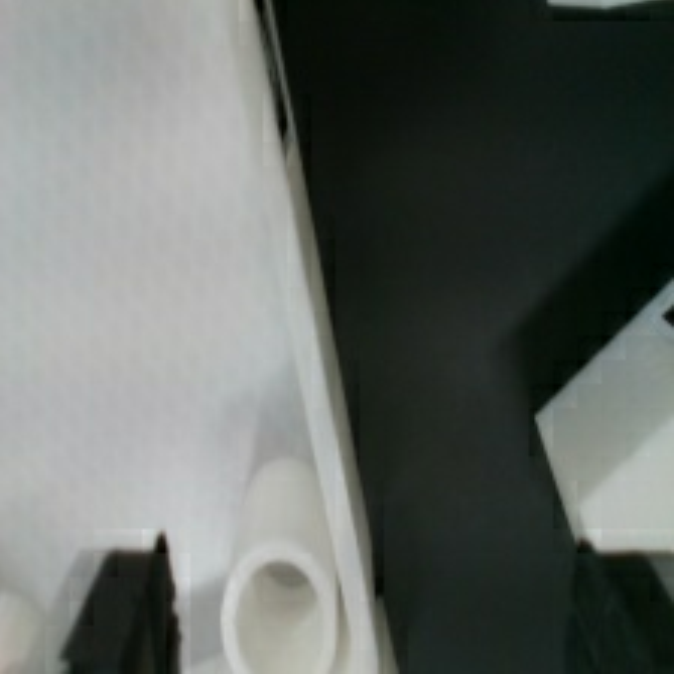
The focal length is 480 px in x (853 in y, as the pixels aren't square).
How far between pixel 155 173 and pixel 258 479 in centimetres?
6.2

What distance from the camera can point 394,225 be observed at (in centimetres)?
14.5

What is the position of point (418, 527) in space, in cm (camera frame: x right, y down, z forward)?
(2.9, 3.8, 16.8)

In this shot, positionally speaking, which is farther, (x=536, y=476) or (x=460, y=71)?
(x=536, y=476)

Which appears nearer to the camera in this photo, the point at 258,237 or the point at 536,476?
the point at 258,237

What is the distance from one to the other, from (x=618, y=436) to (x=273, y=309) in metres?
0.101

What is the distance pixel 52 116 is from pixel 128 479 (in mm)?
67

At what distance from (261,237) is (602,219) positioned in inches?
4.09

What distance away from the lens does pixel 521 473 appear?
164 millimetres

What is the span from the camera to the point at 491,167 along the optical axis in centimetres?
14.2

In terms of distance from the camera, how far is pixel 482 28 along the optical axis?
5.27 inches

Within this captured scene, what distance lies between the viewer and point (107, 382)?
0.151 metres

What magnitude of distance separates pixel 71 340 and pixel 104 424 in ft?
0.059

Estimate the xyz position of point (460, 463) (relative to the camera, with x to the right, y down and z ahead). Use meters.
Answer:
(0.042, 0.024, 0.163)

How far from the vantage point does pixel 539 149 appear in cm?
14.1

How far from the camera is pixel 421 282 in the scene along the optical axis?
0.489ft

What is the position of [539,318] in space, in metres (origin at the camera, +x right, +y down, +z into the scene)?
(0.065, -0.003, 0.152)

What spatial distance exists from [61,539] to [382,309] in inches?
4.58

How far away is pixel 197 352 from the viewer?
0.150 metres

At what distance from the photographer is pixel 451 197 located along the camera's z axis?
14.4 centimetres
